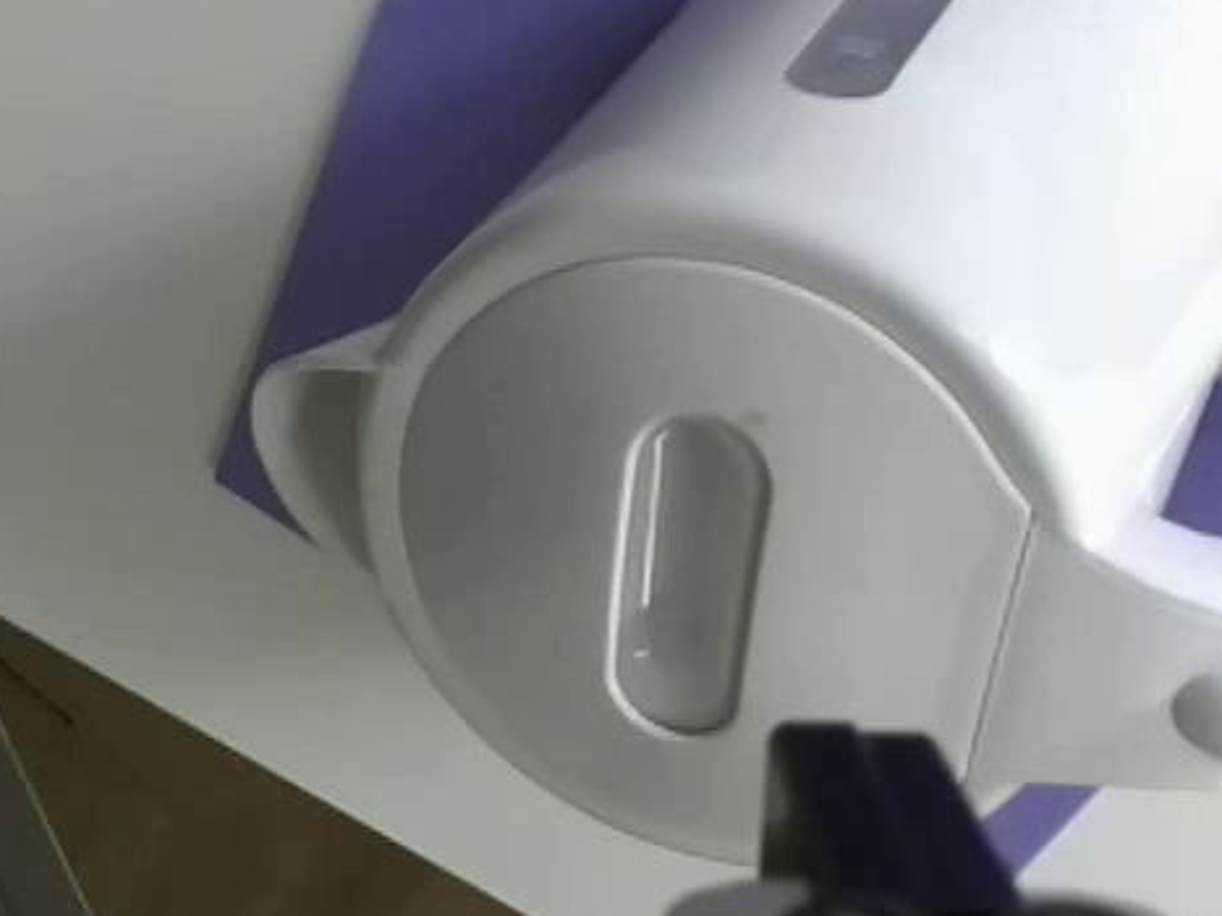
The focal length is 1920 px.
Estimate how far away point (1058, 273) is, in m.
0.283
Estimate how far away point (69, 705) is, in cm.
191.0
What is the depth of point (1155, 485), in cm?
30.6
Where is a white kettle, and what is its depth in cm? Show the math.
Position in the image: (733, 461)
Edge pixels: (621, 79), (1220, 785)
Apparent size = √((1220 - 621)² + (785 - 79)²) = 926 px
Real size ≈ 14.7 cm
Depth = focal length × real size / apparent size = 1920 × 14.7 / 926 = 30.5 cm
